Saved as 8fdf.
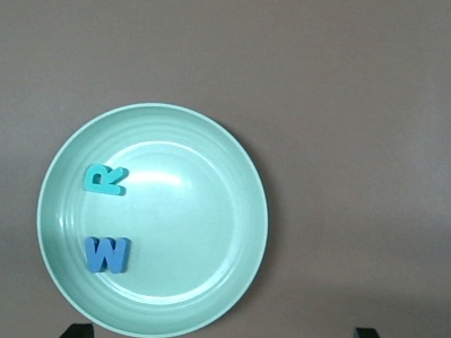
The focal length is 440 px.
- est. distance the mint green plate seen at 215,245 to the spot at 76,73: 20.5 centimeters
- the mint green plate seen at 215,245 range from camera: 38.6 centimeters
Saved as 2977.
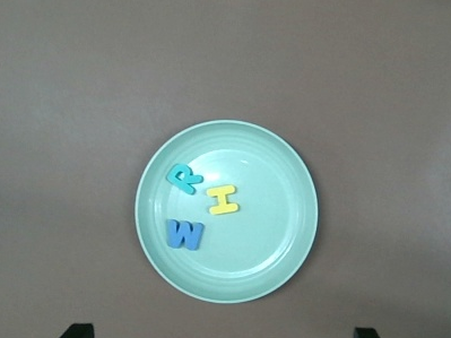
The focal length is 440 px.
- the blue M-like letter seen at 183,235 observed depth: 49.6 centimeters
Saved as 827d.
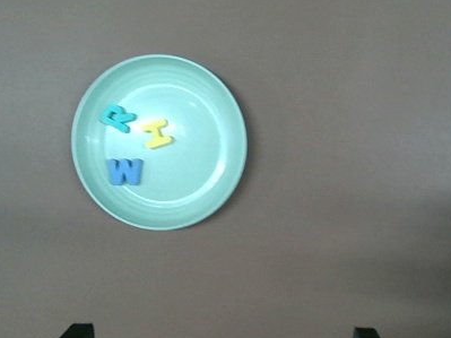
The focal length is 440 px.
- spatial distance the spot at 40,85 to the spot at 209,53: 20.7 centimeters
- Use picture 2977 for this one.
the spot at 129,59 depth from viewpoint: 52.4 centimeters
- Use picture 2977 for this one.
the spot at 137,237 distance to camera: 51.3 centimeters
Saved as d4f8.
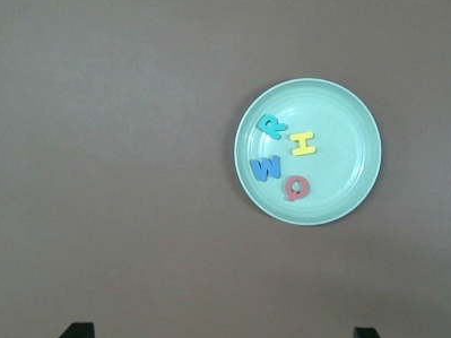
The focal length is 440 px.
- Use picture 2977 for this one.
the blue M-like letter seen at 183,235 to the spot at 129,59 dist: 21.5 centimeters
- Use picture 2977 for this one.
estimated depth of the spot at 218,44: 51.4 centimeters
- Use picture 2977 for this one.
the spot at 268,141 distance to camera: 48.3 centimeters
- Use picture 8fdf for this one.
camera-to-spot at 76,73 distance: 41.8 centimeters
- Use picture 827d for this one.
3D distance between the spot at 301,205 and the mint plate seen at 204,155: 13.0 centimeters
